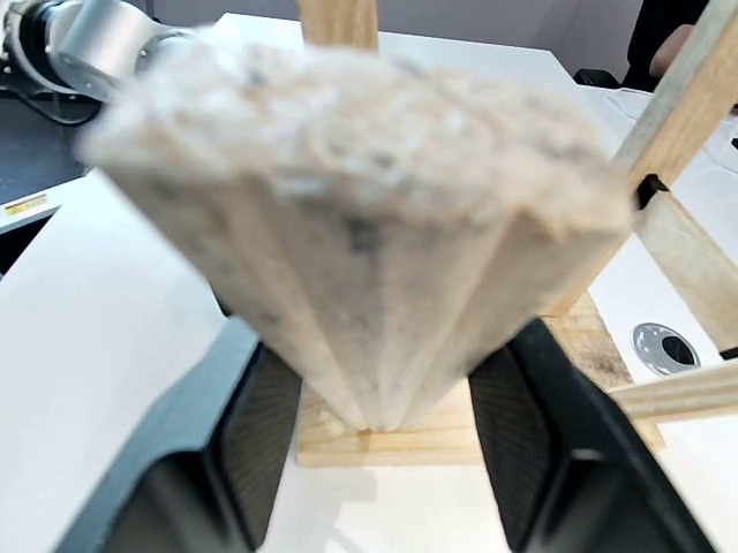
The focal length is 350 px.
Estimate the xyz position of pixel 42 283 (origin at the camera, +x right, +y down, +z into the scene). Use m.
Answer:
(-0.265, -0.008, 0.278)

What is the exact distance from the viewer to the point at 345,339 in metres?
0.06

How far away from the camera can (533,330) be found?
69 mm

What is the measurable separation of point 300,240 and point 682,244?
0.20 meters

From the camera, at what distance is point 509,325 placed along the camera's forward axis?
0.198 feet

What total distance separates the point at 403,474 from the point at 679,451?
0.612 feet

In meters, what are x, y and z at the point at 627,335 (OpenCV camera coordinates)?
(0.206, 0.034, 0.284)

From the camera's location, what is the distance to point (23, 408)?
22.1cm

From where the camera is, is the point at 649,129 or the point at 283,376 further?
the point at 649,129

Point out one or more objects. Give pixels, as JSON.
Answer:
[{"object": "leaning leg", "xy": [359, 230]}]

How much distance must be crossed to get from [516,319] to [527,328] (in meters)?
0.01

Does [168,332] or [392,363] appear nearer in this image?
[392,363]

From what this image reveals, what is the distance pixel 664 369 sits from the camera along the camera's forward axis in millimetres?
268

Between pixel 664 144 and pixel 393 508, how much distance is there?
24.3 centimetres

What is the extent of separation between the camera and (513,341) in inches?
2.65

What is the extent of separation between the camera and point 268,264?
0.05 m

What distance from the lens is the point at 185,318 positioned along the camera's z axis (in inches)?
10.58
